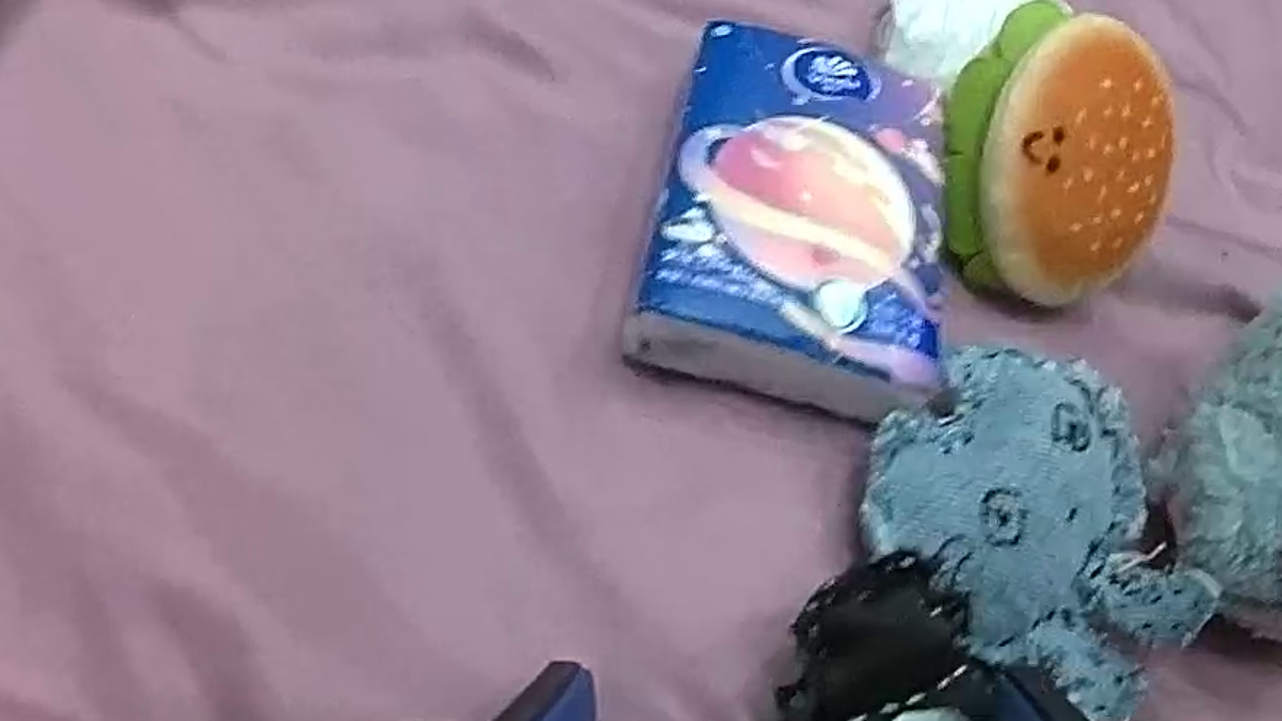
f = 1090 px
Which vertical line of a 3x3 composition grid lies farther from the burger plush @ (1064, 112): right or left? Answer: Left.
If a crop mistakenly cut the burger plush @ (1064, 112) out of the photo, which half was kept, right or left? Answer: Left.
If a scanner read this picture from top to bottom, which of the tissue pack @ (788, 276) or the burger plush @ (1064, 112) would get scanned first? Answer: The burger plush.
